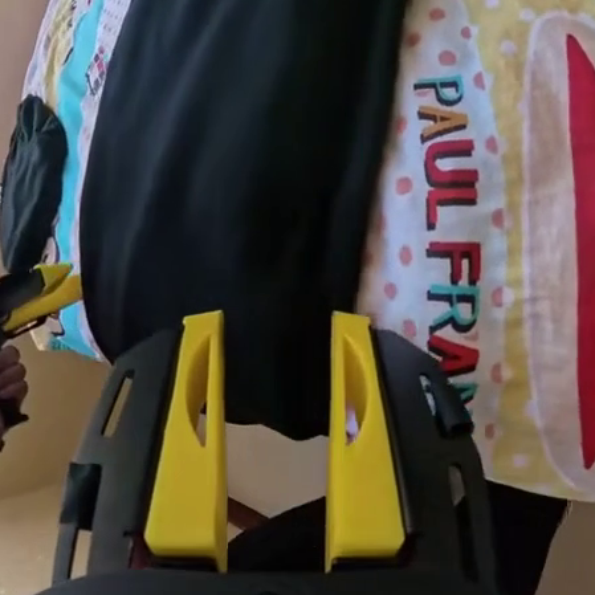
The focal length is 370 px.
How far does pixel (56, 37) lie from the point of view of this shot? [mm] Reply in plain English.
Pixel (56, 37) has a depth from the camera of 527 millimetres.
Which is closer: pixel (125, 513), pixel (338, 105)? Reply in plain English.
Of pixel (125, 513) and pixel (338, 105), the one in front from the camera's view is pixel (125, 513).
I need to know which is nearer the camera, pixel (517, 164) or pixel (48, 129). Reply in plain English.
Weighing pixel (517, 164) against pixel (48, 129) for camera distance, the nearer is pixel (517, 164).
What's the depth to pixel (502, 349)? [mm] Reply in plain English.
The depth at pixel (502, 349) is 137 millimetres.
